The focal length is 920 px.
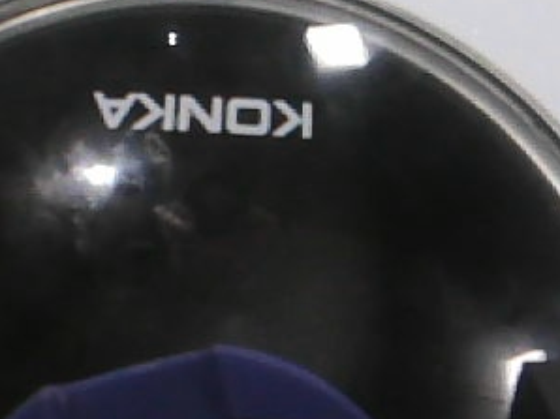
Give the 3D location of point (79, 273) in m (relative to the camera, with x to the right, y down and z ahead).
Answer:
(-0.035, 0.011, 0.161)

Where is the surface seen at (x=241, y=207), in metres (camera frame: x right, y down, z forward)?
(-0.007, 0.000, 0.159)

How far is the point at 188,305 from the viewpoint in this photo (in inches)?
6.33

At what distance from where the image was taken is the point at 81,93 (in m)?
0.15

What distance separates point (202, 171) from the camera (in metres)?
0.16

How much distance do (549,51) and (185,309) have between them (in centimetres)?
13.6

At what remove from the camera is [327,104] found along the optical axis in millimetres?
156

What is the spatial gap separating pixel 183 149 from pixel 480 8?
119 millimetres

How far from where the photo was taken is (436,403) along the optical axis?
0.16 meters

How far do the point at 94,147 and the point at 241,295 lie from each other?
36mm

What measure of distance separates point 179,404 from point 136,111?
64 mm

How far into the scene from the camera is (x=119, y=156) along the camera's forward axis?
157 mm

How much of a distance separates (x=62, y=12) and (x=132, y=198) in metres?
0.03

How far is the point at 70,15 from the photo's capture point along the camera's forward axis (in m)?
0.15

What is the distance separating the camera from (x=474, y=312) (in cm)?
16.0

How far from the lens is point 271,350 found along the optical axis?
161mm

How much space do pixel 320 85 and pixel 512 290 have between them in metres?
0.05

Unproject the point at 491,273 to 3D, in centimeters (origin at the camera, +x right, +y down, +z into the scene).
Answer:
(3.6, 1.1, 15.9)
